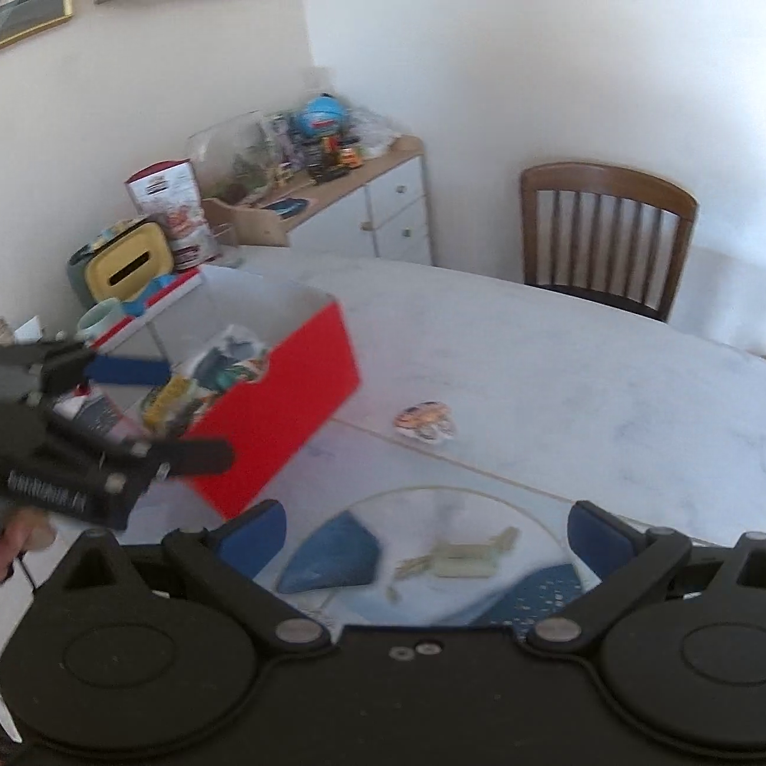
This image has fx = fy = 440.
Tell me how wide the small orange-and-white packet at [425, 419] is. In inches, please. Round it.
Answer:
Close to 2 in.
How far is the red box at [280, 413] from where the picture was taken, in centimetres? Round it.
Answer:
It's about 38 cm away.
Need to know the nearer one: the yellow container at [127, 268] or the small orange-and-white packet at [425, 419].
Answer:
The small orange-and-white packet, it seems.
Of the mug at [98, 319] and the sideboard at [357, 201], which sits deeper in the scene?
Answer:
The sideboard is the more distant one.
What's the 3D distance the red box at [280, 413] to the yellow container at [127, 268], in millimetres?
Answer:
About 556 mm, straight-line.
